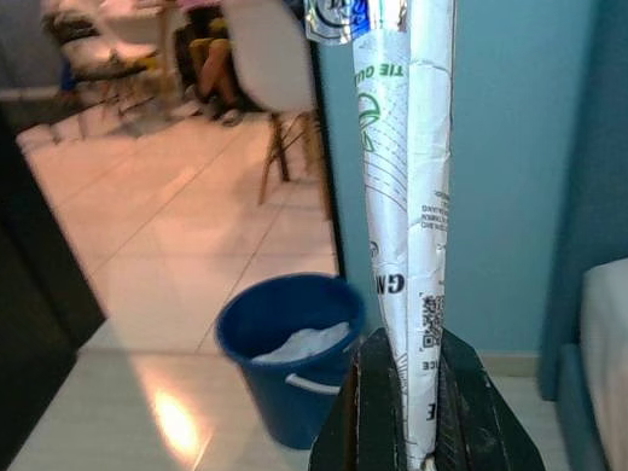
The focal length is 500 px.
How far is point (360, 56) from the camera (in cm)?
8.3
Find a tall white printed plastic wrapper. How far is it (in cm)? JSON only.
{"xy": [429, 21], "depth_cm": 7.9}
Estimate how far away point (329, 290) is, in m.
1.029
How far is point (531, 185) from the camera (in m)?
0.857
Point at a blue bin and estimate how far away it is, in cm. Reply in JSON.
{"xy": [295, 393], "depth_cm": 87.2}
